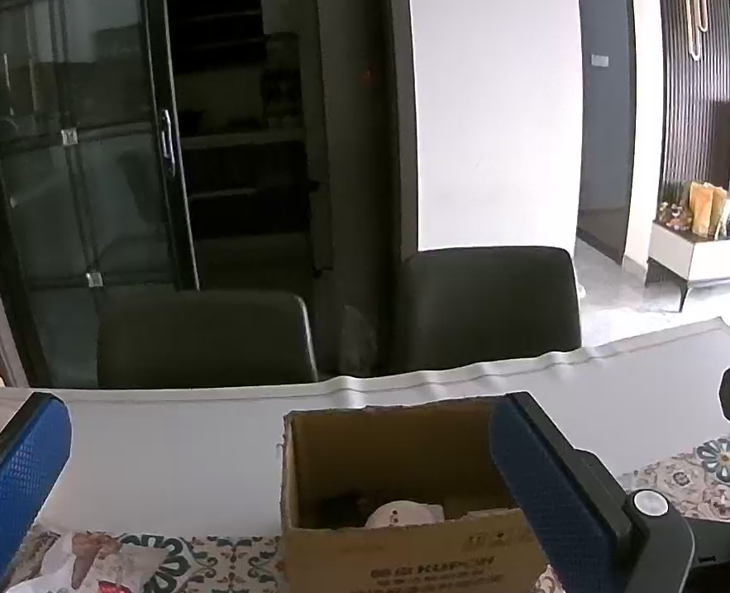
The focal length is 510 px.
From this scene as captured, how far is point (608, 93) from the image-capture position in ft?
9.82

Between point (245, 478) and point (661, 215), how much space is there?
2821mm

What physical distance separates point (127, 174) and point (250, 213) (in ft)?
5.94

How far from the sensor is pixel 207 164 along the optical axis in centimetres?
310.4

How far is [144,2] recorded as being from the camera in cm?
124.9

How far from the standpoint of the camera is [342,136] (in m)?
1.66

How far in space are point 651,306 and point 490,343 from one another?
2.09 metres

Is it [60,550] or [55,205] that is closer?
[60,550]

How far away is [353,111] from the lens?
1624 mm

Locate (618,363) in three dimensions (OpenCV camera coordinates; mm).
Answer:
(440, 120, 794)

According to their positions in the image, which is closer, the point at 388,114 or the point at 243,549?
the point at 243,549

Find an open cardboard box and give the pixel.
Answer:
[402, 518]

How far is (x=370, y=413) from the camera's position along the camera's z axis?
0.48 meters

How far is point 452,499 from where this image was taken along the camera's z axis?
542 millimetres

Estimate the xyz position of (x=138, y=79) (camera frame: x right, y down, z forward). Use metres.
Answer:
(-0.687, -0.670, 1.355)

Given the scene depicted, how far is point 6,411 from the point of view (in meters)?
0.57

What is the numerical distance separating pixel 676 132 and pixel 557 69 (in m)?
1.55

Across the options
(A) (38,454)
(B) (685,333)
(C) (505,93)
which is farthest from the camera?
(C) (505,93)
